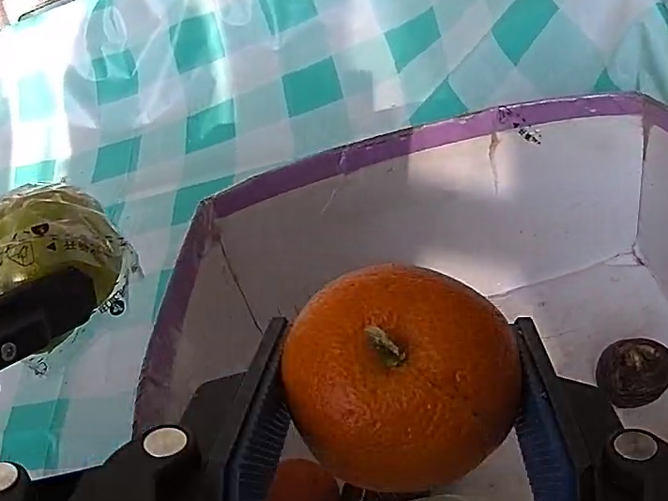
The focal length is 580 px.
If the arm reached for the image centre instead of the purple-rimmed box located at x=593, y=215, which way would it be off from the purple-rimmed box located at x=593, y=215, left or right?
left
Is the claim 'the fruit located at x=400, y=367 is nearer the camera than the orange located at x=306, y=494' true?
yes
Counting pixel rows from the top of the image, which of the orange located at x=306, y=494 or the fruit located at x=400, y=367 has the higher row index?
the orange
If you slide a card upward over the picture from the bottom, which of the fruit located at x=400, y=367 or the orange located at x=306, y=494 disappears later?
the fruit
